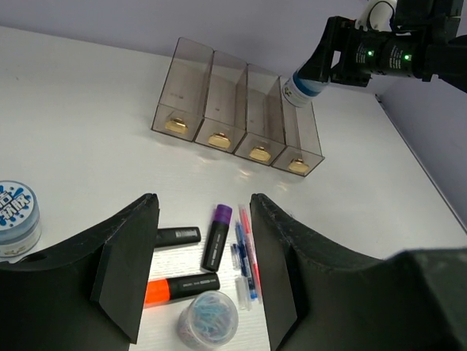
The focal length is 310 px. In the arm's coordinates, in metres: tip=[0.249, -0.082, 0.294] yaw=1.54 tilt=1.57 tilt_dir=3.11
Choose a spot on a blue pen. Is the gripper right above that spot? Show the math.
Blue pen: at (246, 264)
Spot straight below the gripper: (128, 326)
Offset right in the picture ≈ 0.158 m
Offset up in the picture ≈ 0.096 m
Picture right, in the arm's axes = (cos(yaw), sin(yaw)) = (cos(1.54), sin(1.54)) = (0.031, 1.000)
Picture up, in the arm's axes = (-sin(yaw), cos(yaw)) = (-1.000, 0.031)
Move = offset right × picture right + offset up × picture up = 0.158 × (0.031, 1.000) + 0.096 × (-1.000, 0.031) = (-0.091, 0.161) m
Goal = tip + move = (0.249, -0.082) + (-0.091, 0.161) = (0.158, 0.079) m
Length of the move = √((-0.091)² + 0.161²) = 0.185 m
Lined up (within 0.02 m)? 0.185 ≥ 0.02, so no
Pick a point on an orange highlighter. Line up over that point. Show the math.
Orange highlighter: at (161, 291)
Spot straight below the gripper: (128, 326)
Offset right in the picture ≈ 0.033 m
Offset up in the picture ≈ 0.040 m
Picture right, in the arm's axes = (cos(yaw), sin(yaw)) = (cos(1.54), sin(1.54)) = (0.031, 1.000)
Picture up, in the arm's axes = (-sin(yaw), cos(yaw)) = (-1.000, 0.031)
Move = offset right × picture right + offset up × picture up = 0.033 × (0.031, 1.000) + 0.040 × (-1.000, 0.031) = (-0.039, 0.034) m
Goal = tip + move = (0.249, -0.082) + (-0.039, 0.034) = (0.210, -0.048) m
Length of the move = √((-0.039)² + 0.034²) = 0.052 m
Already lined up (within 0.02 m)? 0.052 ≥ 0.02, so no
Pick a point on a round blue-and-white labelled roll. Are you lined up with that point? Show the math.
Round blue-and-white labelled roll: at (2, 210)
Spot straight below the gripper: (128, 326)
Offset right in the picture ≈ -0.153 m
Offset up in the picture ≈ 0.085 m
Picture right, in the arm's axes = (cos(yaw), sin(yaw)) = (cos(1.54), sin(1.54)) = (0.031, 1.000)
Picture up, in the arm's axes = (-sin(yaw), cos(yaw)) = (-1.000, 0.031)
Move = offset right × picture right + offset up × picture up = -0.153 × (0.031, 1.000) + 0.085 × (-1.000, 0.031) = (-0.090, -0.150) m
Goal = tip + move = (0.249, -0.082) + (-0.090, -0.150) = (0.159, -0.232) m
Length of the move = √((-0.090)² + (-0.150)²) = 0.175 m
Lined up (within 0.02 m)? 0.175 ≥ 0.02, so no
